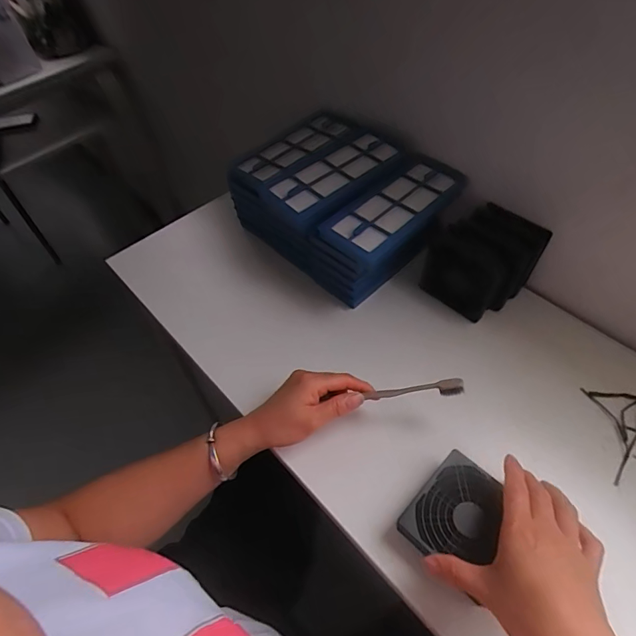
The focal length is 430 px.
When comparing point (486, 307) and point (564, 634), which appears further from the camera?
point (486, 307)

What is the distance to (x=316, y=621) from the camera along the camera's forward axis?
23.54 inches

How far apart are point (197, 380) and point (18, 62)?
0.793 meters

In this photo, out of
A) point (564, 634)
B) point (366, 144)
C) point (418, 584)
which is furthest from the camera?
point (366, 144)

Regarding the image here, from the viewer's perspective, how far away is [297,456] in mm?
476

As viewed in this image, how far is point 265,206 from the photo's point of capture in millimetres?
587

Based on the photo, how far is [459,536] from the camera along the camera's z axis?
0.383m

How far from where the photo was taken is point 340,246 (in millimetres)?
511

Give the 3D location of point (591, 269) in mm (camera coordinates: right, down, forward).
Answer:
(325, -58, 508)

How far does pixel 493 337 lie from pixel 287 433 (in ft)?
0.992

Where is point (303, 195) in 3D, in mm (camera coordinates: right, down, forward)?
(-18, -155, 539)

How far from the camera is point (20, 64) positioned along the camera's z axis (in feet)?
3.014

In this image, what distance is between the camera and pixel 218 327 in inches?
28.18

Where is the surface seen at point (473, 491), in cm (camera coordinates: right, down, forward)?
(14.7, 16.4, 40.5)

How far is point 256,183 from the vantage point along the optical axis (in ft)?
1.843

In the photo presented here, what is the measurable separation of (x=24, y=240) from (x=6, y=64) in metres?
0.778

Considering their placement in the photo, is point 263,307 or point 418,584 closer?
point 418,584

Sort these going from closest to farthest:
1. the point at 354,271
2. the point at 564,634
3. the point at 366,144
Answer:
the point at 564,634 < the point at 354,271 < the point at 366,144

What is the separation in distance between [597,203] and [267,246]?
17.09 inches

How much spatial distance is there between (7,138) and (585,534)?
146.4cm

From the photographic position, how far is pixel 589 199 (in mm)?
471

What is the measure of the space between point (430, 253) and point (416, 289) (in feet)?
0.167

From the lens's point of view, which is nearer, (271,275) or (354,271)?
(354,271)
